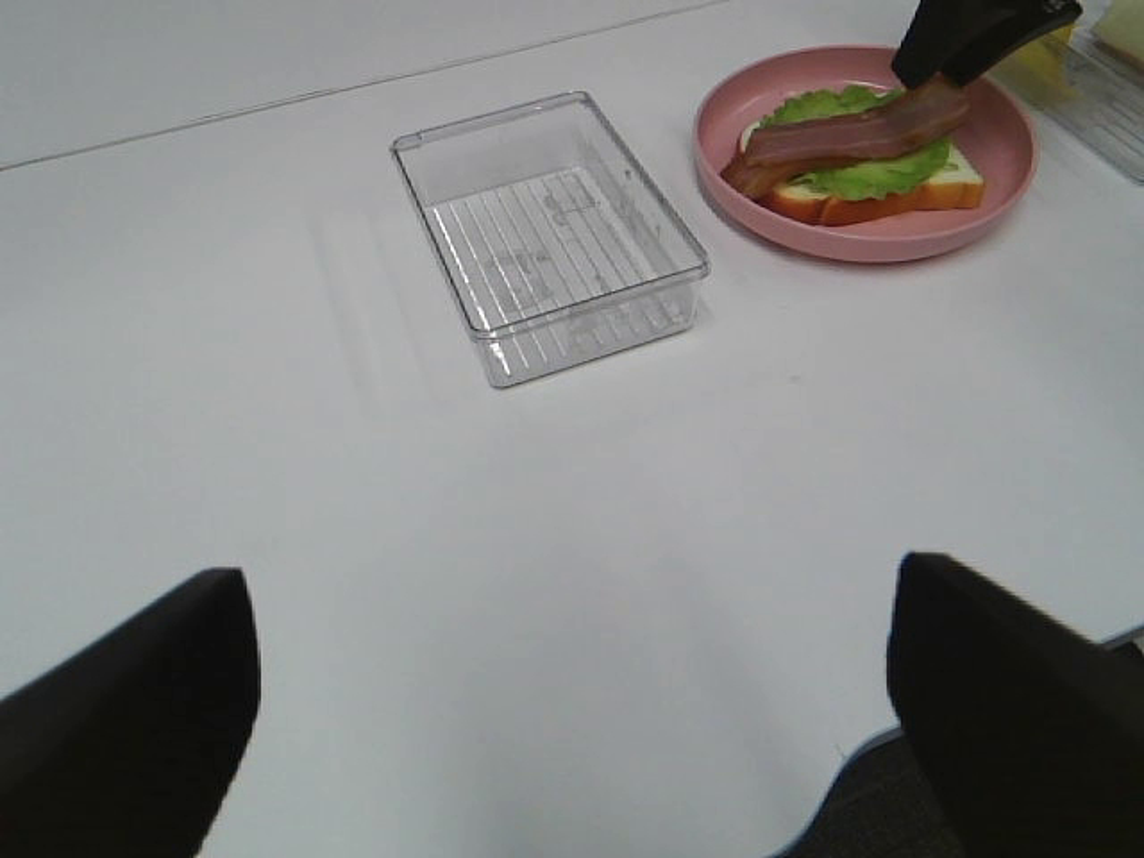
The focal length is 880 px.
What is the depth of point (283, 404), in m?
0.475
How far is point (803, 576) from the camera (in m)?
0.393
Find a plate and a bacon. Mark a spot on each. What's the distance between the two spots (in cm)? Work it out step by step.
Plate: at (998, 142), depth ≈ 56.6 cm
Bacon: at (891, 129), depth ≈ 53.7 cm
Difference across the image ≈ 7.8 cm
Depth difference = 56.6 - 53.7 = 2.9 cm
Total distance = √(difference across the image² + depth difference²) = √(7.8² + 2.9²) = 8.3 cm
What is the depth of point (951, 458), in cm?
43.1
